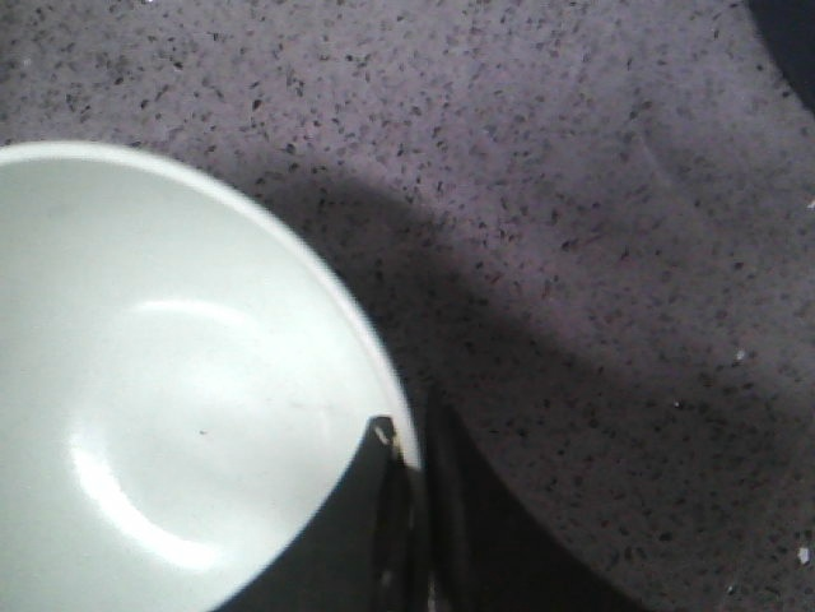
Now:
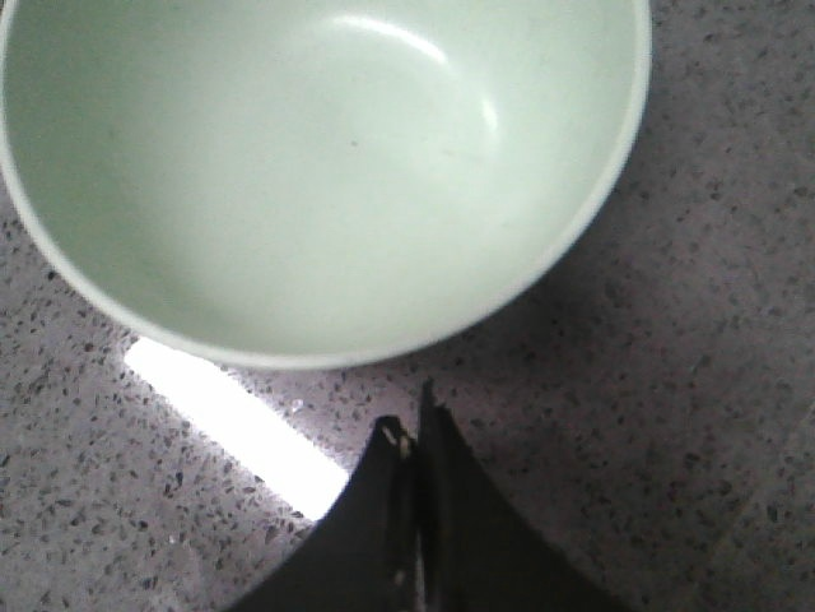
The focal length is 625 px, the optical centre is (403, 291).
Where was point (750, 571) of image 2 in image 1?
out of view
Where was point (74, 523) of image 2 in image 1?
out of view
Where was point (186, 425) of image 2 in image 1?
out of view
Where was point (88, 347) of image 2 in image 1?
out of view
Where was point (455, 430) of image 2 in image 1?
on the gripper
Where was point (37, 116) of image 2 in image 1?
out of view
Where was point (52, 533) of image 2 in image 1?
out of view
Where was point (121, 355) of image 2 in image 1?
out of view
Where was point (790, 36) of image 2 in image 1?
[650, 229]
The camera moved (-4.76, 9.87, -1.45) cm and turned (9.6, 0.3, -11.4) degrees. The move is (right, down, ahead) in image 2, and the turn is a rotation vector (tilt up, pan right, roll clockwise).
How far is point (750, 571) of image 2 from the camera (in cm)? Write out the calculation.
Match in image 1: out of view, so can't triangulate
Estimated depth ≈ 15.4 cm
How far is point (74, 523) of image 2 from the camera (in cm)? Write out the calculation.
Match in image 1: out of view, so can't triangulate
Estimated depth ≈ 16.7 cm
